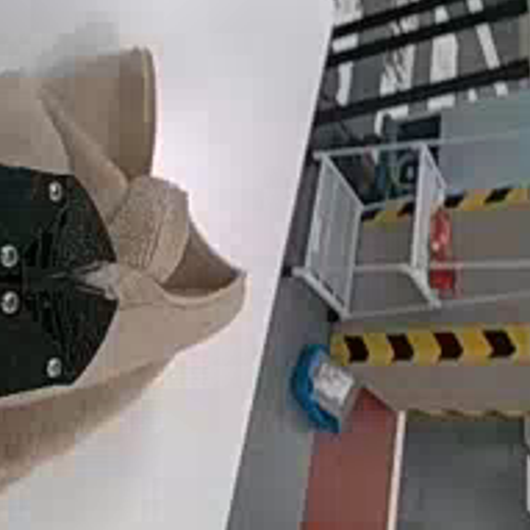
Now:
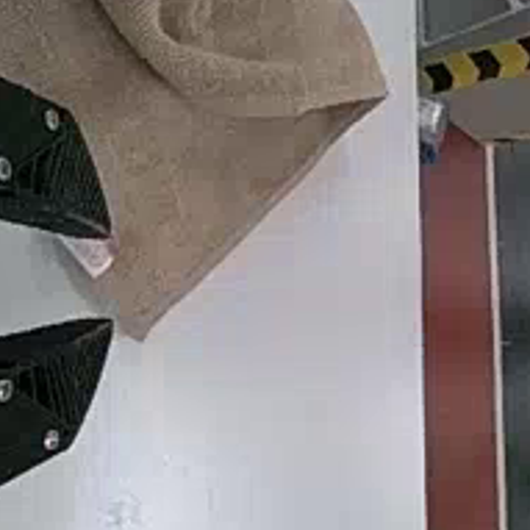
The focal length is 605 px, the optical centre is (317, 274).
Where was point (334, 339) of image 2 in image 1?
out of view
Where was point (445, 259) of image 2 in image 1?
out of view
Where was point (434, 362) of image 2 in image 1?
out of view
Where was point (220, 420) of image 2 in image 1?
out of view
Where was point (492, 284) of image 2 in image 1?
out of view
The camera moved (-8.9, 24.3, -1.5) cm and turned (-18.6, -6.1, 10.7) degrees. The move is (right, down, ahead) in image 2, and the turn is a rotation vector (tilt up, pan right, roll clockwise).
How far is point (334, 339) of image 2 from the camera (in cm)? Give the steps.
In image 1: out of view, so can't triangulate
Estimated depth ≈ 43.2 cm
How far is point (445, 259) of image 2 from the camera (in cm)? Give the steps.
In image 1: out of view, so can't triangulate
Estimated depth ≈ 258.7 cm
